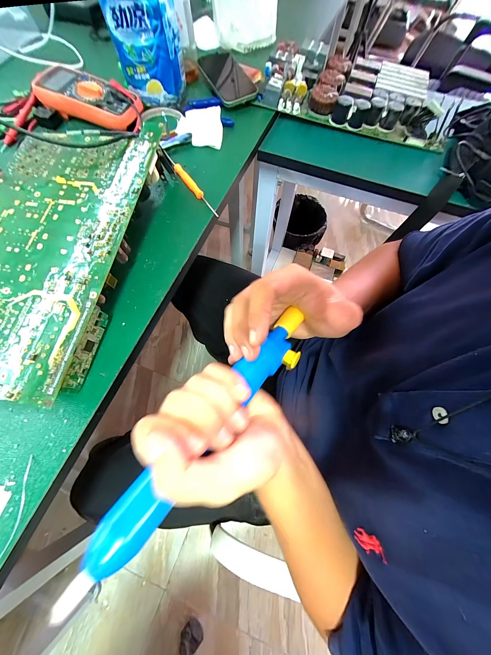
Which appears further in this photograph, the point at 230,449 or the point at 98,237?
the point at 98,237

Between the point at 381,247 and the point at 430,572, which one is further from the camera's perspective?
the point at 381,247

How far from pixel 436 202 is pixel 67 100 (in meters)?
0.649

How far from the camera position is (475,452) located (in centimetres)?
14.1

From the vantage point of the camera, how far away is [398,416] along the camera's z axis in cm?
19.8

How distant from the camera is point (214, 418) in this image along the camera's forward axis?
0.144m

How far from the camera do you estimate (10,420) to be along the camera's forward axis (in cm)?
23.9

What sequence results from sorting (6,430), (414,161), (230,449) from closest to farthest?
(230,449), (6,430), (414,161)

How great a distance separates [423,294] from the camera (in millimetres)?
234

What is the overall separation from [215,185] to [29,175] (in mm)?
287

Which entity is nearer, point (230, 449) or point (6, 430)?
point (230, 449)

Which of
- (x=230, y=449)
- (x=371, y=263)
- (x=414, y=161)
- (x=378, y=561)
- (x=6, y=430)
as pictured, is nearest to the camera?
(x=230, y=449)

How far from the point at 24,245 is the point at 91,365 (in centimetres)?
16.1

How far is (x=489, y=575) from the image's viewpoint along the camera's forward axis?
0.124 metres

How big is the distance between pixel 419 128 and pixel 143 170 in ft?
1.596

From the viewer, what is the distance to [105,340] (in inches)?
10.70

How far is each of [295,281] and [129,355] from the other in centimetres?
20.3

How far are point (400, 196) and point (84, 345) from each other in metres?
0.523

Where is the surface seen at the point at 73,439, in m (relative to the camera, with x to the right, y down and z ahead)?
(-0.171, 0.111, 0.232)

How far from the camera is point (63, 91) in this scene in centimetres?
40.3

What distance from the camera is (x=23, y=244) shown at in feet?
0.884

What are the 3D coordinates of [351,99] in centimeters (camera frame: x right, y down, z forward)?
(18.9, -40.4, 41.4)

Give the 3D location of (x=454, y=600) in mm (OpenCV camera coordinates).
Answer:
(119, 155, 133)
